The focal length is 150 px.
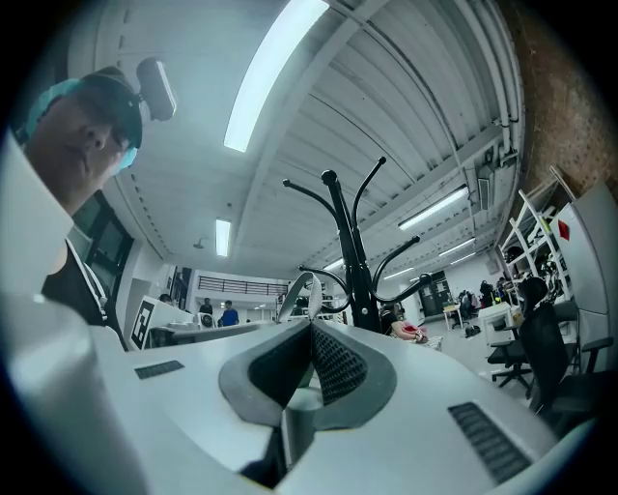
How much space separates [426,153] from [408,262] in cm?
395.7

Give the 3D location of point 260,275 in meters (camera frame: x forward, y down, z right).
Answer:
(4.298, 0.780, -1.588)

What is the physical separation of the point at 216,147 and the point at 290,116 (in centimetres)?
88.5

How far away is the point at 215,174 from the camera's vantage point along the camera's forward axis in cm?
148.7

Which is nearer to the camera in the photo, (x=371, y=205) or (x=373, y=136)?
(x=373, y=136)

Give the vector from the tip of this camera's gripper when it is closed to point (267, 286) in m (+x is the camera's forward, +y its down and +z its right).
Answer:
(5.034, 1.306, -1.608)

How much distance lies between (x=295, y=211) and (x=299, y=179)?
62.0 cm

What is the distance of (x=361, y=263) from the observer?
30.6 centimetres

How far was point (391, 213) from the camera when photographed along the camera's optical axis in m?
2.138

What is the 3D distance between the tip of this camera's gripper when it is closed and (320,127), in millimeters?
1634

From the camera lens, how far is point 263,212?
2.221m

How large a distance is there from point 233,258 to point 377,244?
3.632 meters

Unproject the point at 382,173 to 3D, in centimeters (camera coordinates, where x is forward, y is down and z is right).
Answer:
(167.8, -100.0, 93.1)

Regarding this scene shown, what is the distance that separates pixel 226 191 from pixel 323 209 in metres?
1.472

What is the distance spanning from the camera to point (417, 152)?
1.356m

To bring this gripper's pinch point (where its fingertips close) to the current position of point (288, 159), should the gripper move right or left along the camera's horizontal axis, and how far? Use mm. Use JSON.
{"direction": "left", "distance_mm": 258}

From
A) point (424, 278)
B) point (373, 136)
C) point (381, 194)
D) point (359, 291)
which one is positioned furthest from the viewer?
point (381, 194)

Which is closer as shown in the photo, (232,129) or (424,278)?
(424,278)

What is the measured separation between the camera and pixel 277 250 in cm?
349.7

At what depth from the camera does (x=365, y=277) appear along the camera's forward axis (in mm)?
289

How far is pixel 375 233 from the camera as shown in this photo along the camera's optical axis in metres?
2.987

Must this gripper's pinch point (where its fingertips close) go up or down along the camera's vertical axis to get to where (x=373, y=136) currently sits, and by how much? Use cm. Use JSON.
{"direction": "up", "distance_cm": 124.5}

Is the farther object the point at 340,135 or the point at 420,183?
the point at 420,183

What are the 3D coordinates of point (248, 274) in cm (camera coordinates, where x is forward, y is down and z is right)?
(423.6, 75.0, -194.3)

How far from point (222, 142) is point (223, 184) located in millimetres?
581

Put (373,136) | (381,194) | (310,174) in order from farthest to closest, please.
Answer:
(381,194) → (310,174) → (373,136)

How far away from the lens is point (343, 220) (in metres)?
0.225
